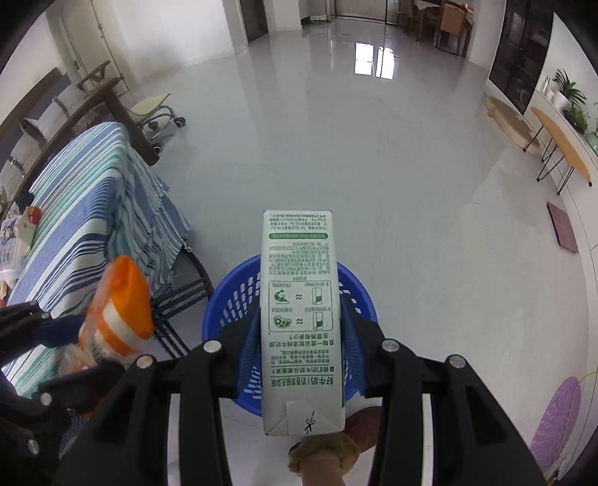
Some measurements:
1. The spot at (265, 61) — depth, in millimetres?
1442 mm
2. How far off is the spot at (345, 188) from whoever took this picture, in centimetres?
71.6 cm
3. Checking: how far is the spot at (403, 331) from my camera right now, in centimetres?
50.2 cm
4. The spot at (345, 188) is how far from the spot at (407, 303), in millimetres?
403 mm
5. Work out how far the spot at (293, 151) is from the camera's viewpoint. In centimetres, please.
81.9 cm
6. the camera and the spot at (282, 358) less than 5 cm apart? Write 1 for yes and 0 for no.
0
